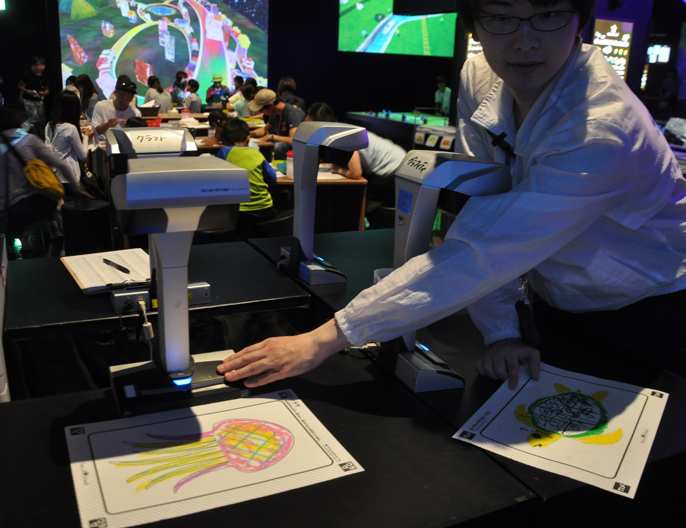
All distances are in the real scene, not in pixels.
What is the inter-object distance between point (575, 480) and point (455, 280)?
0.32 metres

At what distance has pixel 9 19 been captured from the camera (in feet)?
31.0

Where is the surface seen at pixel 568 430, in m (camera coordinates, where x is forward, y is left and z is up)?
(0.87, -0.34, -0.25)

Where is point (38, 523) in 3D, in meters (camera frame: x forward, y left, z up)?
(0.64, 0.34, -0.29)

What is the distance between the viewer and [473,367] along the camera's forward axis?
1071 millimetres

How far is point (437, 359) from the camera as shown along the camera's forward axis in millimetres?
1017

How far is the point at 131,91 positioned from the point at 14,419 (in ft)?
17.7

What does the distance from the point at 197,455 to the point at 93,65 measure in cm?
1046

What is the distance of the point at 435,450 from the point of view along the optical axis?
0.83 meters

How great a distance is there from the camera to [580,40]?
1.00 m

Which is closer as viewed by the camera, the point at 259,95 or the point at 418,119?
the point at 259,95

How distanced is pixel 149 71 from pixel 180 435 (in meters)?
10.6

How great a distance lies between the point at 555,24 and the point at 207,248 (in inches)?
45.6

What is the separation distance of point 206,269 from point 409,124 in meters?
6.13

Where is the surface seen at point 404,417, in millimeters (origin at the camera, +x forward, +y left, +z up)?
(905, -96, -240)

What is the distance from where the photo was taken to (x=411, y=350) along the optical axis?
1.03 metres

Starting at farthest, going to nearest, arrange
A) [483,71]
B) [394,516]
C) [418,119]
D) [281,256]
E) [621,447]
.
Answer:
[418,119] > [281,256] > [483,71] > [621,447] > [394,516]

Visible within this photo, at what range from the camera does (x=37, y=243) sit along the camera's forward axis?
3.58 m

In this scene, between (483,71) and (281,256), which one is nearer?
(483,71)

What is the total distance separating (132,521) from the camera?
0.65m

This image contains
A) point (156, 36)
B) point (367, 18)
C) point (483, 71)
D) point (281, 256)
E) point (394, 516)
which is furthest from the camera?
point (367, 18)

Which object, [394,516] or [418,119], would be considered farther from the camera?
[418,119]

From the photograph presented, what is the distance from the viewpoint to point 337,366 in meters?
1.07
